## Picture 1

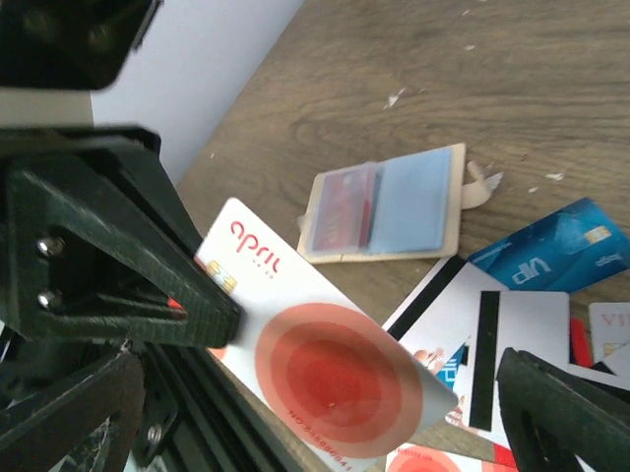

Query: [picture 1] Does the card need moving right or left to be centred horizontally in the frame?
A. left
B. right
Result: A.
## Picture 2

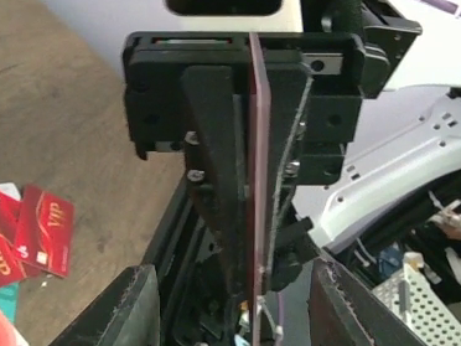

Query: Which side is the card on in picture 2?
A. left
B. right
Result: A.
